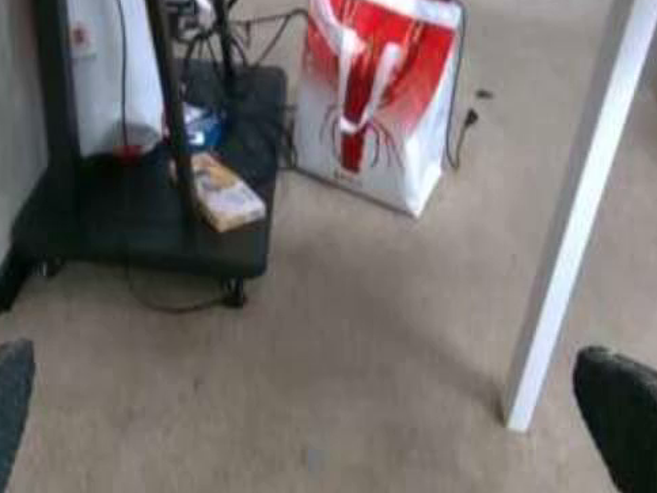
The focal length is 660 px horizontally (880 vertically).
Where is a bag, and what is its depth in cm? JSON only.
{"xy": [380, 60], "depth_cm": 121.9}
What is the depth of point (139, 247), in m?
1.07
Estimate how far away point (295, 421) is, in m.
0.93
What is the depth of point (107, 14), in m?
1.06
